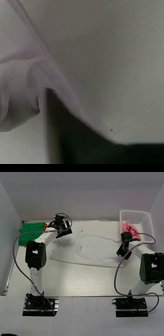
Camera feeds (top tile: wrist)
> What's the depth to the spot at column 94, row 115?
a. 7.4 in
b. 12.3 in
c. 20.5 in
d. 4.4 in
a
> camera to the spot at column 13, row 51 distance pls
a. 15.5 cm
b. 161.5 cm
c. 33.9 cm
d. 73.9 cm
a
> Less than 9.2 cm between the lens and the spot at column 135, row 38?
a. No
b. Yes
a
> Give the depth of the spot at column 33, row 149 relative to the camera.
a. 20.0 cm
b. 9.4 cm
a
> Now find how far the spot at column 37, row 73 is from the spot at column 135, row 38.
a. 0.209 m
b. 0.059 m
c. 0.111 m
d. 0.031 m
b
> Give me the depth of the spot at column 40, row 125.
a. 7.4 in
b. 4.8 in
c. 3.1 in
a
